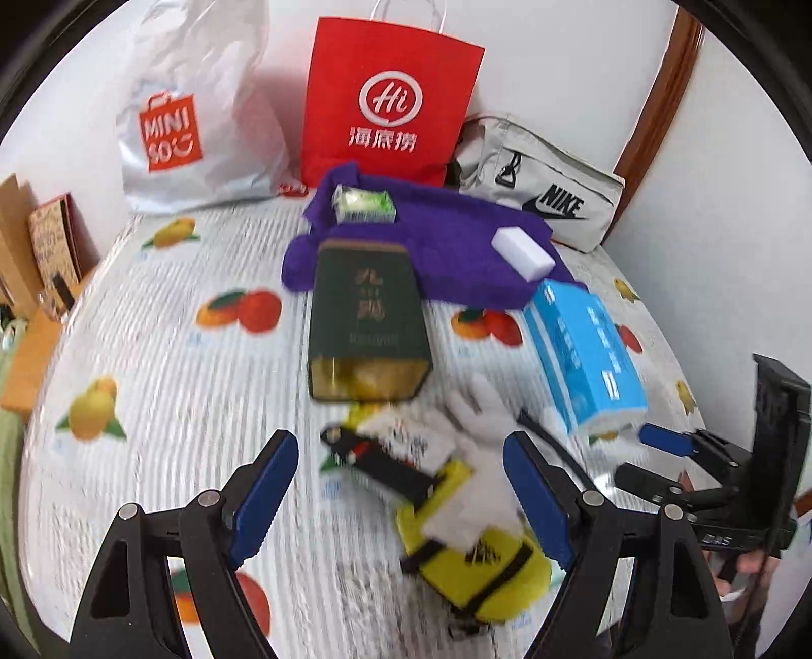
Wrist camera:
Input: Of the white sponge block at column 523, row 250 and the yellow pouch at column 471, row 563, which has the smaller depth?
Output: The yellow pouch
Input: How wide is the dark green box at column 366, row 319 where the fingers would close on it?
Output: 0.077 m
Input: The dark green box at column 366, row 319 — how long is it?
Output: 0.131 m
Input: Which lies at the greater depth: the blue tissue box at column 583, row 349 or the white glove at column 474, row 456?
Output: The blue tissue box
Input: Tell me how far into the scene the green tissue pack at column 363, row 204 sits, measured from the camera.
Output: 0.353 m
